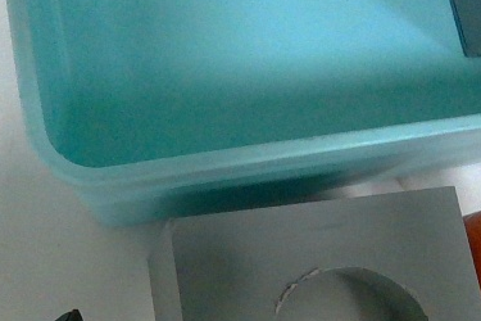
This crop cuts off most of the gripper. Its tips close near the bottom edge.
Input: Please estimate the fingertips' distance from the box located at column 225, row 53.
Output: The straight-line distance between the gripper tips and the box located at column 225, row 53 is 16.4cm.
